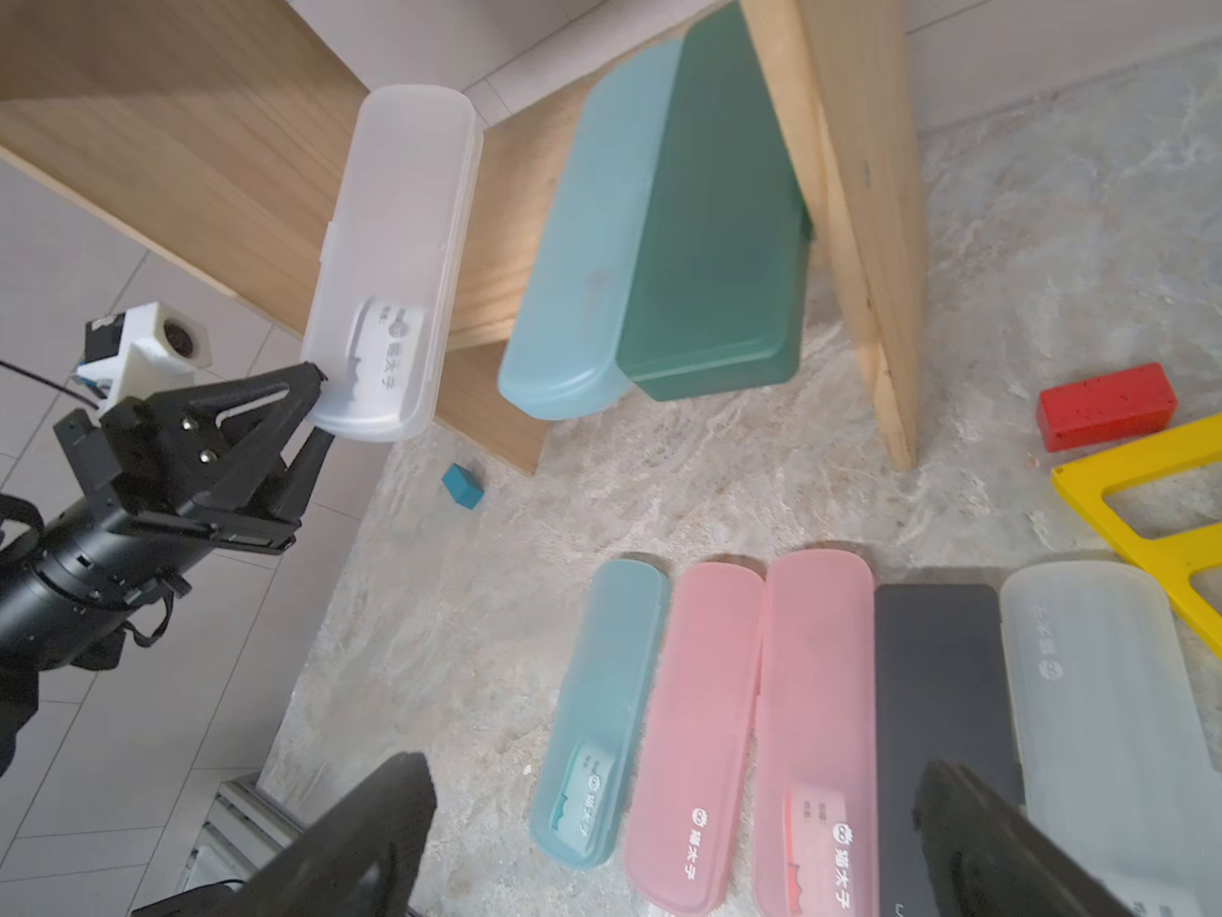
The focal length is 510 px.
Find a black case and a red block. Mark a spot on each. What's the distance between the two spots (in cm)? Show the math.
Black case: at (945, 717), depth ≈ 29.6 cm
Red block: at (1103, 409), depth ≈ 30.4 cm
Difference across the image ≈ 19.4 cm
Depth difference = 30.4 − 29.6 = 0.8 cm
Distance = √(difference across the image² + depth difference²) = √(19.4² + 0.8²) = 19.4 cm
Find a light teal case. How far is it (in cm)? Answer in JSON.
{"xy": [579, 804], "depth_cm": 39.7}
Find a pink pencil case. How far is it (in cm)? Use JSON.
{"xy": [690, 766], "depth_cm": 37.0}
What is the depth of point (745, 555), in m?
0.420
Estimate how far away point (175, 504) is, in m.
0.271
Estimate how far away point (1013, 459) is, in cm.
34.2
